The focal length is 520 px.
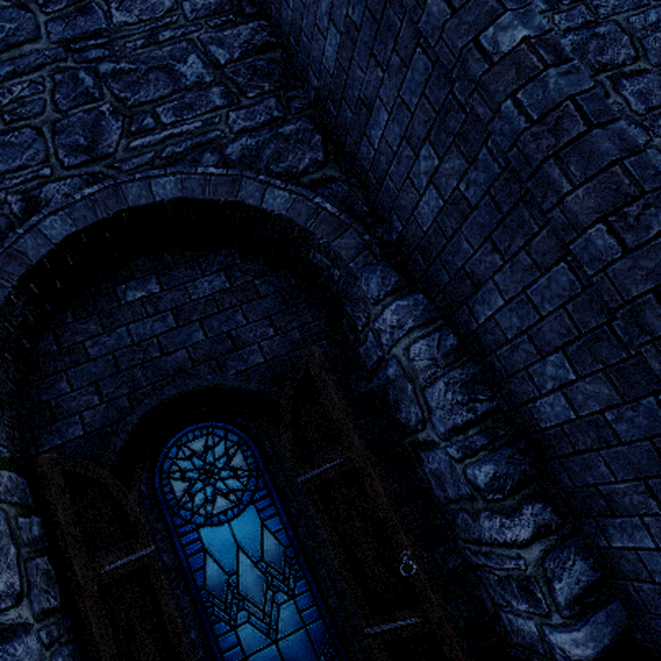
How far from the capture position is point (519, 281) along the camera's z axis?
121 inches

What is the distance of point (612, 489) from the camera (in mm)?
3019

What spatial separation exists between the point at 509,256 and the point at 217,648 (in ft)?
16.8

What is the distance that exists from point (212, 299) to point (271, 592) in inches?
139

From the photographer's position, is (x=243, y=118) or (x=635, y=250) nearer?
(x=635, y=250)

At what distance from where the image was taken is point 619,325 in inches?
101

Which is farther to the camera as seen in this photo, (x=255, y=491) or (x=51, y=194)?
(x=255, y=491)

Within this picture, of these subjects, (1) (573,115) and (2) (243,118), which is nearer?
(1) (573,115)

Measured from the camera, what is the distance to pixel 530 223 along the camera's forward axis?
9.30 ft

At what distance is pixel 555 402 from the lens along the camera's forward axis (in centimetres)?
318

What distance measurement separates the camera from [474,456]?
3514 millimetres

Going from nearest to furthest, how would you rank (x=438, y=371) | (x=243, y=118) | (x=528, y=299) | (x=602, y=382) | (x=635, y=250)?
(x=635, y=250) → (x=602, y=382) → (x=528, y=299) → (x=438, y=371) → (x=243, y=118)

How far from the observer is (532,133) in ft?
8.54

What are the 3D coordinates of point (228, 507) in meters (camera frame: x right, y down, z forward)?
(-1.22, 2.10, 6.10)

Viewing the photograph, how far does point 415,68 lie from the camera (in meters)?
3.20

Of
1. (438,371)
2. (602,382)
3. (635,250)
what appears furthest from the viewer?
(438,371)

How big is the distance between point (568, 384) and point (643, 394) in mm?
460

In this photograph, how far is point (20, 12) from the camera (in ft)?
14.6

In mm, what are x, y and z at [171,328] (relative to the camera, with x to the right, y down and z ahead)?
(-1361, -12, 4348)

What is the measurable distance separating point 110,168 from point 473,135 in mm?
2739

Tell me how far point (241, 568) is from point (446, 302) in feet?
13.2

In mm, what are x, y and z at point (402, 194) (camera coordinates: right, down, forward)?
(502, -976, 3843)

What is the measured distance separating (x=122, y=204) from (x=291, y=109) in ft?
5.61
